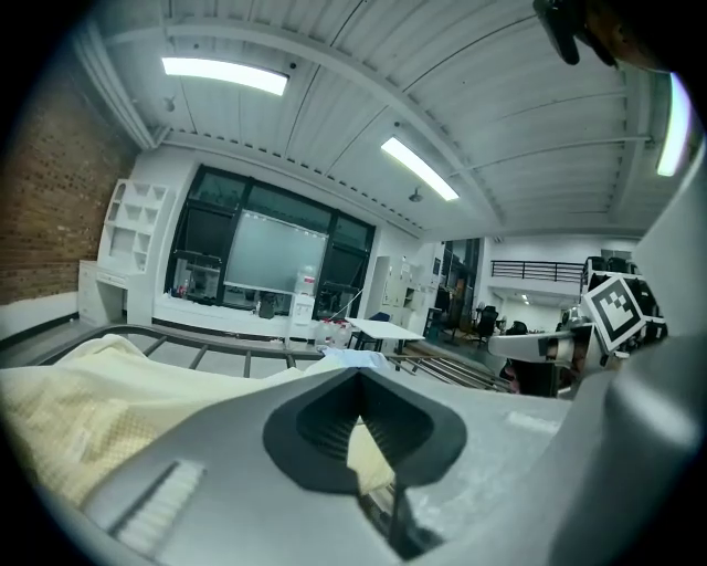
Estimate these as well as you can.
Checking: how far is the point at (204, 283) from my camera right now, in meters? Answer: 2.13 meters
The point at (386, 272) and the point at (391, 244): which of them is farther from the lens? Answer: The point at (391, 244)
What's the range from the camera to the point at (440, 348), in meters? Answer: 3.19 meters
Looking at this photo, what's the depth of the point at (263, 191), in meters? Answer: 2.48 meters
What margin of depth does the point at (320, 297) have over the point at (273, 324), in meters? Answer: 0.73 meters
